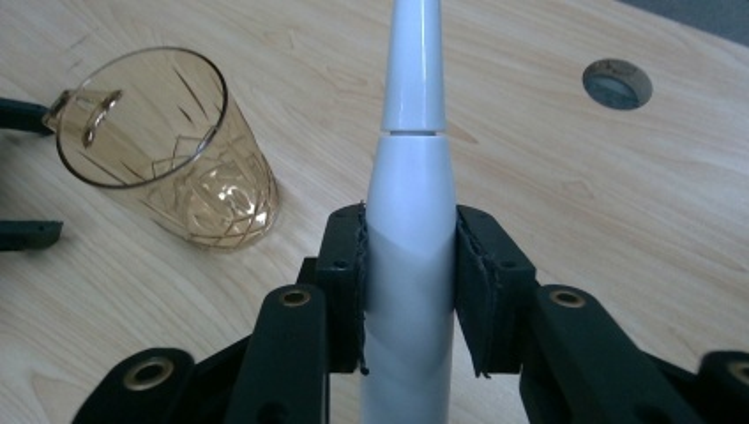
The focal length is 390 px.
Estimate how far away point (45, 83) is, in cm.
31.5
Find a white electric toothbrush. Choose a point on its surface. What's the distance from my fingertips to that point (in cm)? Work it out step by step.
Where the fingertips would meet: pixel (404, 234), depth ≈ 11.2 cm
White electric toothbrush: pixel (412, 188), depth ≈ 8.6 cm
Ahead = object depth − fingertip depth = 8.6 − 11.2 = -2.6 cm
Right of the fingertips ≈ 0.0 cm
Down from the fingertips ≈ -1.2 cm
Straight-line distance = √(ahead² + right² + down²) = √((-2.6)² + 0.0² + (-1.2)²) = 2.9 cm
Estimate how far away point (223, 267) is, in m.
0.244
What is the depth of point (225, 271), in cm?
24.3
